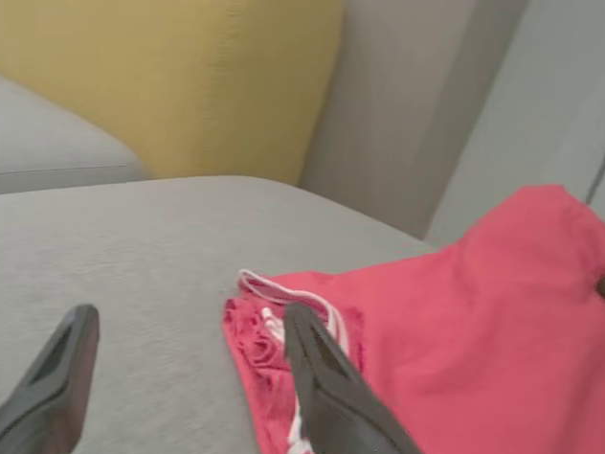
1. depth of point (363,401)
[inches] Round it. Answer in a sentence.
The distance between the lens and point (363,401) is 3 in.
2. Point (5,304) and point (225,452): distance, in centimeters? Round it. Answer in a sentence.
distance from point (5,304) to point (225,452) is roughly 14 cm
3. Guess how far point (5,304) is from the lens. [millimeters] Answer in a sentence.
From where the picture was taken, point (5,304) is about 212 mm away.
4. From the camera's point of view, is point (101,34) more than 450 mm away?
yes
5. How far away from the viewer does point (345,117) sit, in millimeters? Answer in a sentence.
Measured from the camera, point (345,117) is 935 mm away.
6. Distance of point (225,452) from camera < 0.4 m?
yes
